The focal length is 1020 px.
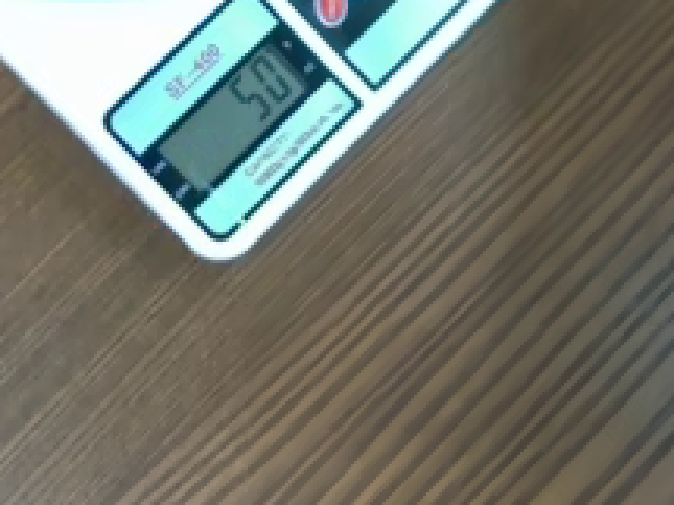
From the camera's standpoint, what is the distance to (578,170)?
1.210ft

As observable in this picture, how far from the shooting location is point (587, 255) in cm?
36.5

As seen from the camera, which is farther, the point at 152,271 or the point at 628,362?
the point at 628,362

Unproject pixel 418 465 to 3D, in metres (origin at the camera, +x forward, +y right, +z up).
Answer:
(0.343, 0.027, -0.072)

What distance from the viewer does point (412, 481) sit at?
0.34 m

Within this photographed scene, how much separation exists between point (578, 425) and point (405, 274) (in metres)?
0.08

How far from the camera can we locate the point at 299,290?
344 mm

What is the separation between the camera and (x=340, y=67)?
1.113 feet

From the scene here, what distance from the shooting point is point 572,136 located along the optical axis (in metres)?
0.37

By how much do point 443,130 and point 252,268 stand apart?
0.273 ft

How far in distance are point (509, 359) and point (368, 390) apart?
51 mm

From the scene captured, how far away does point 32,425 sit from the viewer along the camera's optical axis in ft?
1.05

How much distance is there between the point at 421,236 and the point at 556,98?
0.07 m

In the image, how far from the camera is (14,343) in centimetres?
32.4

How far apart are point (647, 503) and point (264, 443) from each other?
0.13 m

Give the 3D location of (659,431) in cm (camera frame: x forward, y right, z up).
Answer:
(36.0, 11.1, -6.2)

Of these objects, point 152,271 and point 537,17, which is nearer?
point 152,271

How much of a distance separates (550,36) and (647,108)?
43mm

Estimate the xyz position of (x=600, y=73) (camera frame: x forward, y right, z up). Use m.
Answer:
(0.376, 0.093, 0.063)

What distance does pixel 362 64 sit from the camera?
0.34 meters
